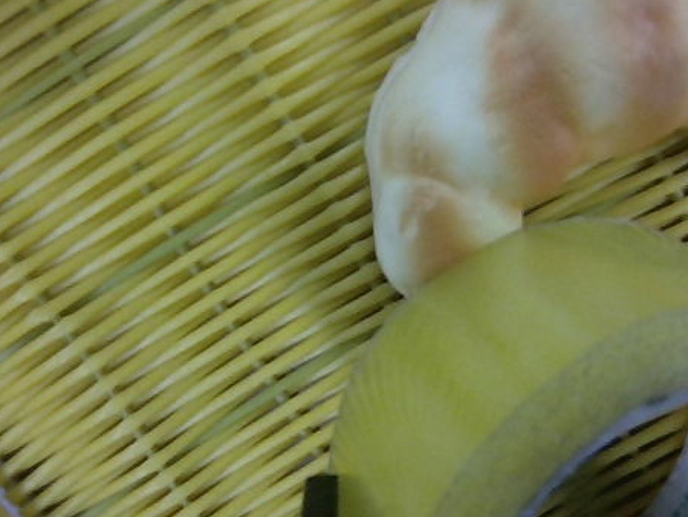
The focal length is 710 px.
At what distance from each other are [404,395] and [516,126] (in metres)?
0.054

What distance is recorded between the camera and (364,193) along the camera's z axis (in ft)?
0.537

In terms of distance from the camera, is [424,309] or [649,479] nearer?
[424,309]

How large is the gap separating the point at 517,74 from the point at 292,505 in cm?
11.6

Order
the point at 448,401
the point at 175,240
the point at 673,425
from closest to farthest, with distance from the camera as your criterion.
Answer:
the point at 448,401
the point at 175,240
the point at 673,425

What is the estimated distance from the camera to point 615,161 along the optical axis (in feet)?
0.549

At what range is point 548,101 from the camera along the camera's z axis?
0.427 feet

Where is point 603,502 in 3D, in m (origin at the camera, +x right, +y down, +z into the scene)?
(0.068, 0.064, 0.186)

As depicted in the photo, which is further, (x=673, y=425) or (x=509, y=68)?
(x=673, y=425)

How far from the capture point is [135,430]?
0.170m

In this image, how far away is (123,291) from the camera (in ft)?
0.537

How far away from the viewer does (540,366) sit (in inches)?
4.14

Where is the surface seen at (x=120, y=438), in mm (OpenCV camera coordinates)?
(-54, 43, 171)

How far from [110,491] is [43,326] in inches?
1.74

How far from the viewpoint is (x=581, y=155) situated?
0.138m

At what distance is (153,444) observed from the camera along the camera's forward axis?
0.563 ft

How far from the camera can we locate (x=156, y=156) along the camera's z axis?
6.30 inches

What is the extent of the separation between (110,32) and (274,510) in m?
0.119

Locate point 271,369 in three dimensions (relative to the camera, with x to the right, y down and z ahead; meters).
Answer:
(-0.017, 0.027, 0.170)

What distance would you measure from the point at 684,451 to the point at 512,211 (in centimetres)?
8.7

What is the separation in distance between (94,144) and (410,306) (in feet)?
0.254

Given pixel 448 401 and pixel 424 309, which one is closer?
pixel 448 401

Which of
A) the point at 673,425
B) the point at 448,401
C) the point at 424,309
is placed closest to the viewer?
the point at 448,401
